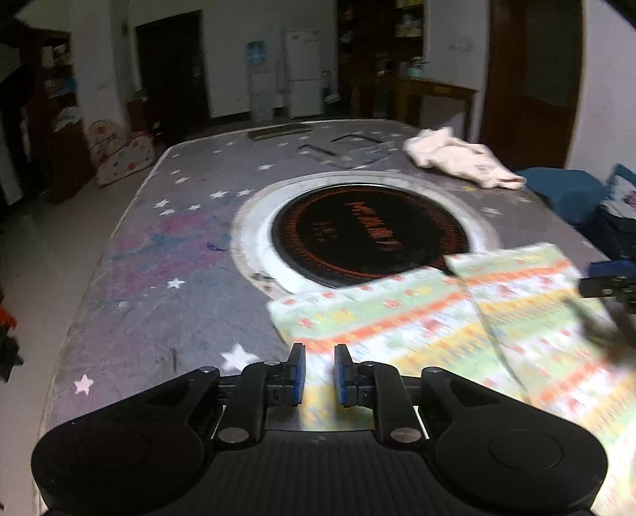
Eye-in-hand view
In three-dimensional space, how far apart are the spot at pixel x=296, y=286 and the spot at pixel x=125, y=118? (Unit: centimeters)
Approx. 410.7 cm.
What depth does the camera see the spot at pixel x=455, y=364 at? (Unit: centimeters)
Approx. 18.6 cm.
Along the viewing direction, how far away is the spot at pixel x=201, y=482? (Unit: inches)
Approx. 1.7 in.
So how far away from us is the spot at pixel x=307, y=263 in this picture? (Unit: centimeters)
Approx. 29.0 cm.
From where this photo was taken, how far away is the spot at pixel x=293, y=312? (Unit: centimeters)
Approx. 23.1 cm.
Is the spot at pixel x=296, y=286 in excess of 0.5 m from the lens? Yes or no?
No.
